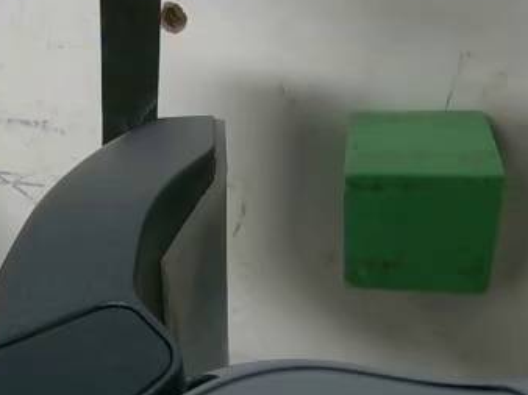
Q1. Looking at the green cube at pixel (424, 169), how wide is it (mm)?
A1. Something like 38mm.

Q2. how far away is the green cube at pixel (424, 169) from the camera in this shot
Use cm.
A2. 15.3cm or so.

